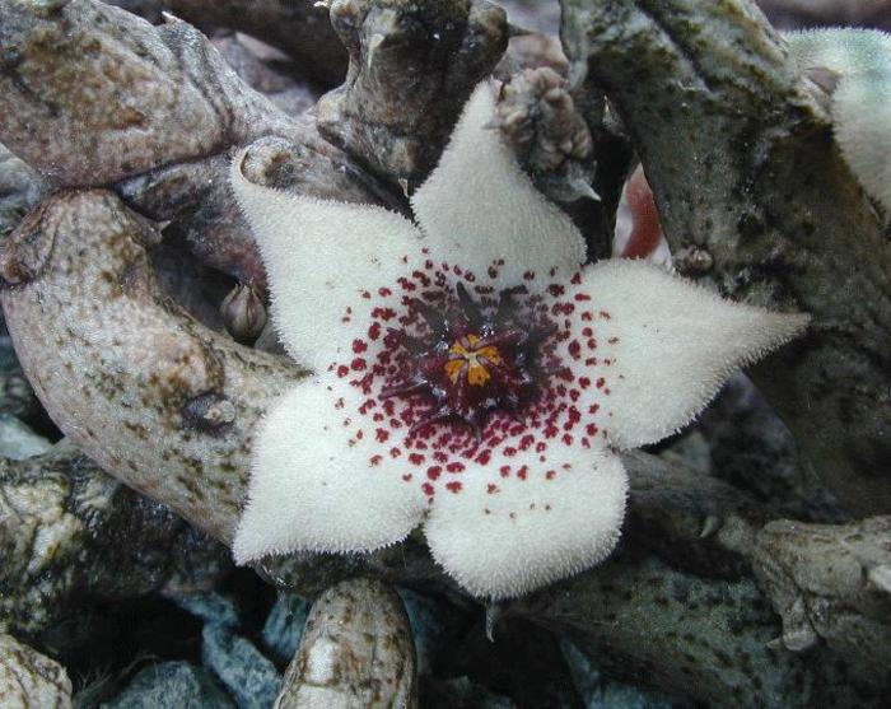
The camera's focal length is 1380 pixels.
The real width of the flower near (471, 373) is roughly three centimetres.
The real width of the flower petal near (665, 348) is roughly one centimetre.
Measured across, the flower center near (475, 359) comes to one centimetre.
